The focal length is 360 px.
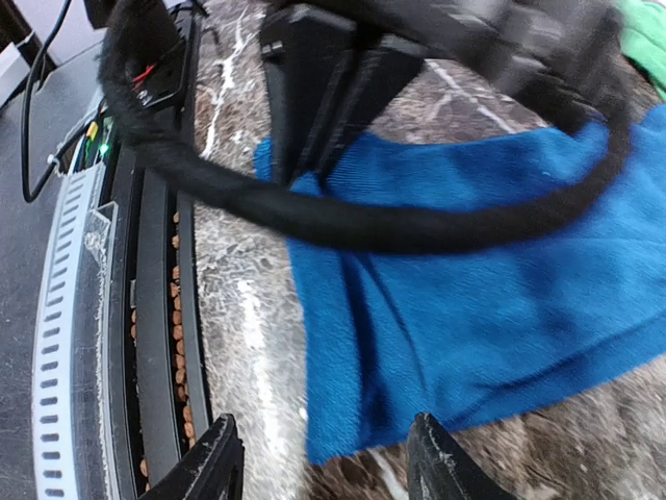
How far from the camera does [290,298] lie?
165 mm

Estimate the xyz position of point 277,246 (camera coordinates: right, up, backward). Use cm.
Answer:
(-2.3, 0.2, -18.0)

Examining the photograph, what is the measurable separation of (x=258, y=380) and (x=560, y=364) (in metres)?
0.130

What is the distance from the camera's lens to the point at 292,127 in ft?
0.389

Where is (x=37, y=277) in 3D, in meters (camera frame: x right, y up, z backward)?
(-0.204, -0.019, -0.198)

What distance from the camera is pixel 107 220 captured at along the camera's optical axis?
0.208 meters

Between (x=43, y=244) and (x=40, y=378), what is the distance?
106 mm

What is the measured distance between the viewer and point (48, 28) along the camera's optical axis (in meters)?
0.367

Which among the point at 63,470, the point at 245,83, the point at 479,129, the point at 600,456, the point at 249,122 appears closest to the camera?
the point at 600,456

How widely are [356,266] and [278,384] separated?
6.2cm

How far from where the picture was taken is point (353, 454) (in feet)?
0.415

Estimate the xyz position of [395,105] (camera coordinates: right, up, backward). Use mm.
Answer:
(48, 95, -218)

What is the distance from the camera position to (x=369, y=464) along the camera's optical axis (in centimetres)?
12.4

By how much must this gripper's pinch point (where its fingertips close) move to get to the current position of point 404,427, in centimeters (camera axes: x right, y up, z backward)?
(3.1, -1.6, -3.0)

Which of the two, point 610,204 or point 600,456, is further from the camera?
point 610,204

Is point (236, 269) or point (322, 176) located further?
point (236, 269)

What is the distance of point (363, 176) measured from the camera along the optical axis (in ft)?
0.567

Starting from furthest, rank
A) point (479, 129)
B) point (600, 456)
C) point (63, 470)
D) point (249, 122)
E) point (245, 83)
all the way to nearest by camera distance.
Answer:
point (245, 83)
point (249, 122)
point (479, 129)
point (63, 470)
point (600, 456)

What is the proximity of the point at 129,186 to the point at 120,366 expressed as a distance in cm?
12.8

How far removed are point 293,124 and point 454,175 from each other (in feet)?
0.301

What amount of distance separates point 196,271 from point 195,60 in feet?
0.770

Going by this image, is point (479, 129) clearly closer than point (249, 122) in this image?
Yes

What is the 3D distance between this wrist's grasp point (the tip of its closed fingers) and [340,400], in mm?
33

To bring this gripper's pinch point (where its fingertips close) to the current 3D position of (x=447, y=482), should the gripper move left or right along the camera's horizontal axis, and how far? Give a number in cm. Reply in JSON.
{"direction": "right", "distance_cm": 2.6}

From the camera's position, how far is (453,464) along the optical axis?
2.54 inches

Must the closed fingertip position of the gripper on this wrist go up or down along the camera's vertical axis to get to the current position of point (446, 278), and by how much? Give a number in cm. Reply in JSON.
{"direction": "up", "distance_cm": 4.0}

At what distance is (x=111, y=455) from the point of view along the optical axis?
0.135m
